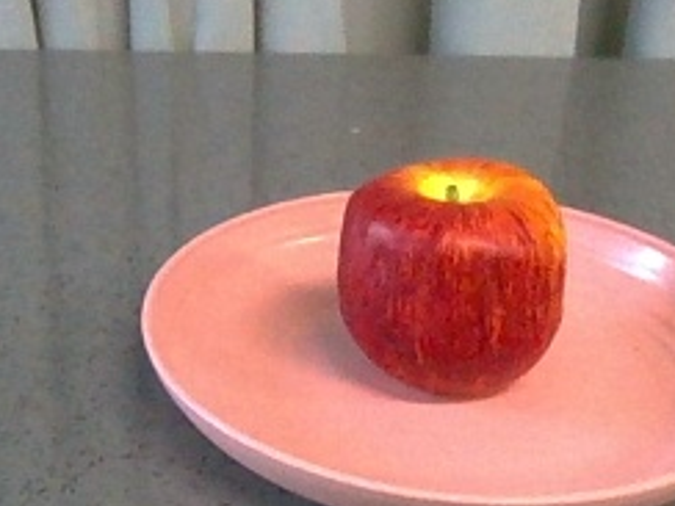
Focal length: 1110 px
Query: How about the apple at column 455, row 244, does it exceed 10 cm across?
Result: no
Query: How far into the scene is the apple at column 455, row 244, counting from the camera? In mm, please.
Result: 309 mm
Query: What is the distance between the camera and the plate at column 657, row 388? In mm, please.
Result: 348 mm
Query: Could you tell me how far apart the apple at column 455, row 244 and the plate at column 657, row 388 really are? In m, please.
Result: 0.090 m
